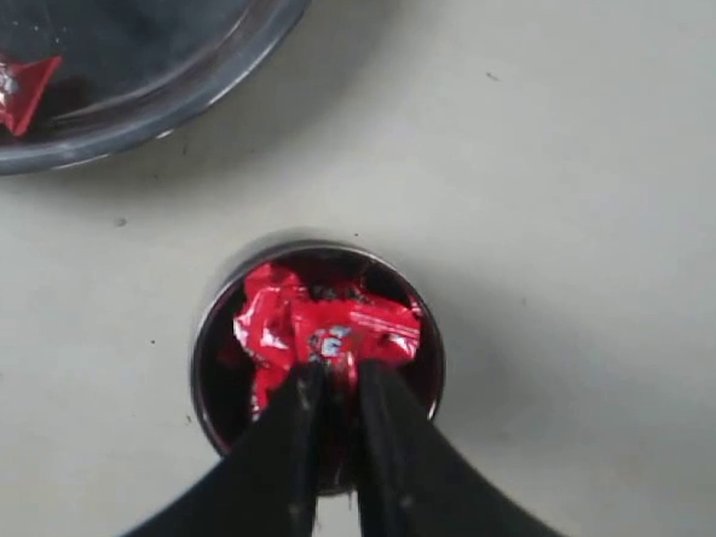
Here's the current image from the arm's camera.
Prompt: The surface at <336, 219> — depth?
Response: 23.3 cm from the camera.

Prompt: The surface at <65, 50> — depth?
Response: 21.1 cm from the camera.

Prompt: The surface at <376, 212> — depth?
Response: 23.5 cm from the camera.

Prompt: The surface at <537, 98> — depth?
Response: 24.3 cm from the camera.

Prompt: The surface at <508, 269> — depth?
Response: 24.6 cm from the camera.

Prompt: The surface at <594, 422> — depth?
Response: 25.7 cm from the camera.

